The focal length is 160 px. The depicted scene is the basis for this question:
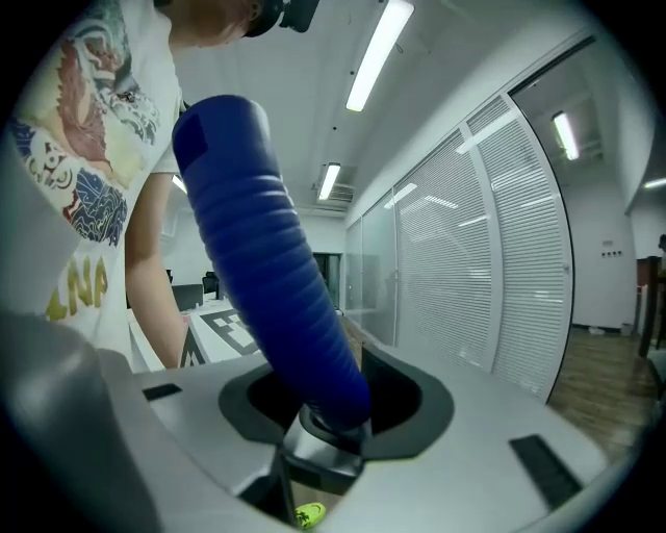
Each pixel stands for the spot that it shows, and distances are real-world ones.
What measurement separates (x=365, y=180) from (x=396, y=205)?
4.899 feet

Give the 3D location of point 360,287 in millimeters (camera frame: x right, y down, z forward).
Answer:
(542, 449, 3518)

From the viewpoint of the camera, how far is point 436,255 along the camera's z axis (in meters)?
1.437

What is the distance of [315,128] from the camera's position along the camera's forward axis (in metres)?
2.387

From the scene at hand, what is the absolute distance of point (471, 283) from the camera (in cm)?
102.9

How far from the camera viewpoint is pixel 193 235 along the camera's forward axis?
387.2 cm

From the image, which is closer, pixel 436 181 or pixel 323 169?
pixel 436 181

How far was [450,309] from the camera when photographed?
1243 millimetres

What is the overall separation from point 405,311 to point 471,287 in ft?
3.287

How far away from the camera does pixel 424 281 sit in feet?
5.316

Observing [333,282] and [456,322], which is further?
[333,282]

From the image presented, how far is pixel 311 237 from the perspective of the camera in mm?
4815

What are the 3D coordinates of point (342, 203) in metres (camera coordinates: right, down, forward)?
(0.186, -1.919, 4.484)

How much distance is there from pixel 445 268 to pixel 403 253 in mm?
727

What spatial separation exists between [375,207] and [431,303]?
80.41 inches

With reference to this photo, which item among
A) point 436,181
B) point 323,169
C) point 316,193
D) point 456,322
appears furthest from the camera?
point 316,193

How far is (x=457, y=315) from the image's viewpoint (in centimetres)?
114.9

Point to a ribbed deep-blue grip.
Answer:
(265, 272)
